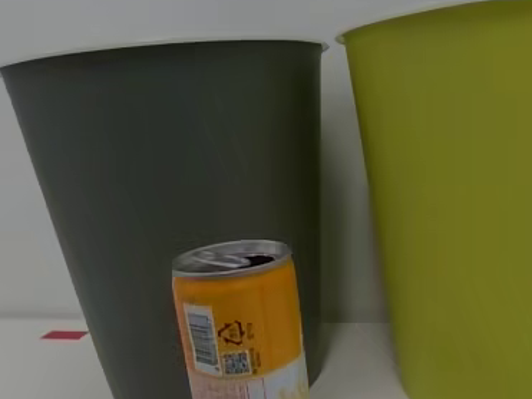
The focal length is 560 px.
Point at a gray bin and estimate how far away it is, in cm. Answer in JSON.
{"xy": [124, 164], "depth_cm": 29.4}
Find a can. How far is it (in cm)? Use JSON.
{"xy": [240, 326], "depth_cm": 22.4}
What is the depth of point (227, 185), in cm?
31.1
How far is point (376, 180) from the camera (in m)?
0.328
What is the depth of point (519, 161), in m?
0.269
